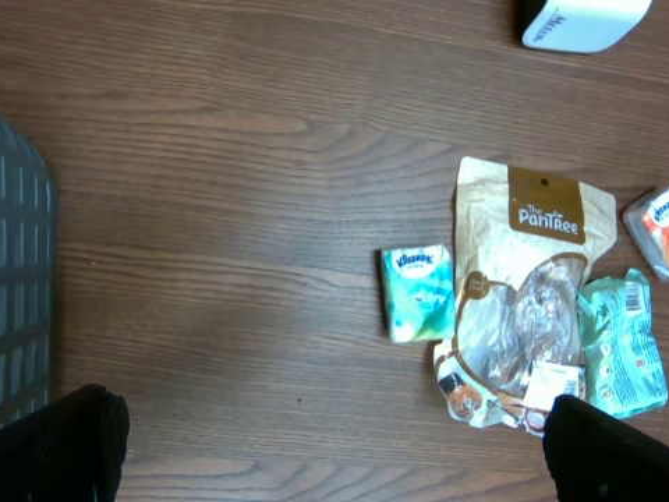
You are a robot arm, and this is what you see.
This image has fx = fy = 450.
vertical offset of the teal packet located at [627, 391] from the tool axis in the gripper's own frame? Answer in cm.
It's 20.5cm down.
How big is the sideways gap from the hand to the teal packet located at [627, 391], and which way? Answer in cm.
Should be 25.5cm right.
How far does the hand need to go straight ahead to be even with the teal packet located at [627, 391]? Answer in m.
It's 0.224m.
